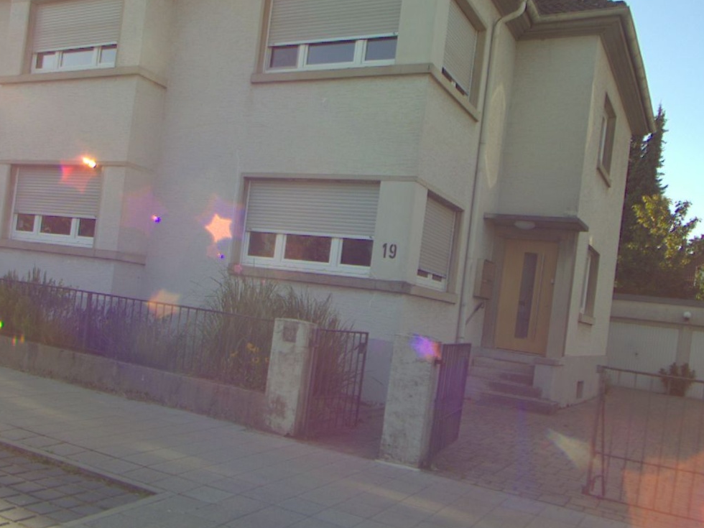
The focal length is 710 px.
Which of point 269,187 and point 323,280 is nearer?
point 323,280

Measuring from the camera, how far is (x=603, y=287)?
17.3 metres

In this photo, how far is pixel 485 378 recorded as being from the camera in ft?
42.6

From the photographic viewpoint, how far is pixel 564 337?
1333 cm

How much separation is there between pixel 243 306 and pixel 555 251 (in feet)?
23.6

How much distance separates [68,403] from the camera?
301 inches

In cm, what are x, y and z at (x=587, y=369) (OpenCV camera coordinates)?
(514, 225, 1599)

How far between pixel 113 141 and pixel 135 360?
4.61 metres

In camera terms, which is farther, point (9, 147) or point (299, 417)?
point (9, 147)

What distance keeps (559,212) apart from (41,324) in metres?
9.28

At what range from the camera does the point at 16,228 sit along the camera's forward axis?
13108 mm

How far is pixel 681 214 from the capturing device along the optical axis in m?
37.7

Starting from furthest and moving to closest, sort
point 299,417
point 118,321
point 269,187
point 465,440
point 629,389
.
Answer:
point 629,389 → point 269,187 → point 118,321 → point 465,440 → point 299,417

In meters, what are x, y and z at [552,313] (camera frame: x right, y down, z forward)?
(3.67, 0.89, 13.43)

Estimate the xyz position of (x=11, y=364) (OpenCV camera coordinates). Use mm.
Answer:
(-4618, 1311, 9214)

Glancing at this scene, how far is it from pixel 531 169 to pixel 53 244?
9023 millimetres

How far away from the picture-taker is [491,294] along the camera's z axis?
551 inches

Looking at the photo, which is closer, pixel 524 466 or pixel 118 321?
pixel 524 466

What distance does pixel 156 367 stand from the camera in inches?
343

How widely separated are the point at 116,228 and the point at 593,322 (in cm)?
1027

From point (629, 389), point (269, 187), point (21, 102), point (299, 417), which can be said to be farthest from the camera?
point (629, 389)

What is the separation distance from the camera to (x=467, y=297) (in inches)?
493

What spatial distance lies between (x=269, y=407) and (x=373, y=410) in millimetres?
2288
